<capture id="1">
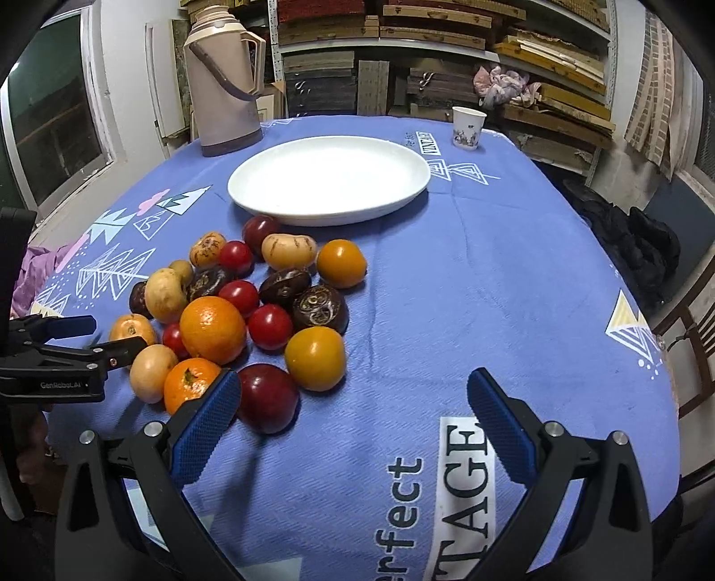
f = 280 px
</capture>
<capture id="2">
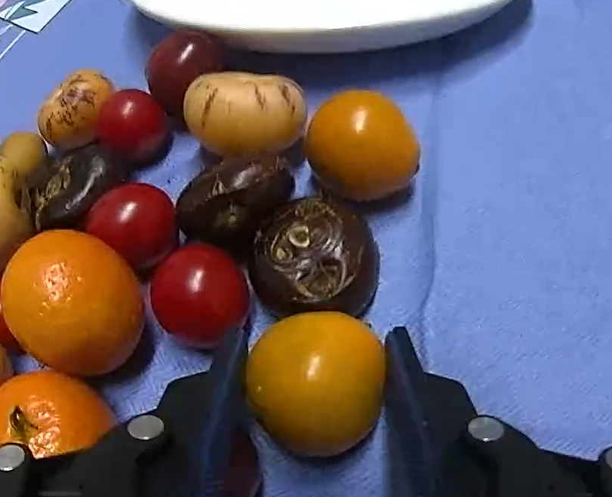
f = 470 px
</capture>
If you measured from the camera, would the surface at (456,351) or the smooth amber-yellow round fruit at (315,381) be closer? The smooth amber-yellow round fruit at (315,381)
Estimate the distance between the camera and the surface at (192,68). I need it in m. Approx. 0.176 metres
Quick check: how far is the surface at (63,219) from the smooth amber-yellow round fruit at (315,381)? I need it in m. Approx. 0.114 metres
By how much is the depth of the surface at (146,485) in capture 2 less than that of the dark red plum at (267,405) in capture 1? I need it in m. 0.060 metres
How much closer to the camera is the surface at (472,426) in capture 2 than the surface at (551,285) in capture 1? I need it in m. 0.138 metres
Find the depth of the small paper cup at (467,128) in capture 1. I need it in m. Approx. 0.443 metres
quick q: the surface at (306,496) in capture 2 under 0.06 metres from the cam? No
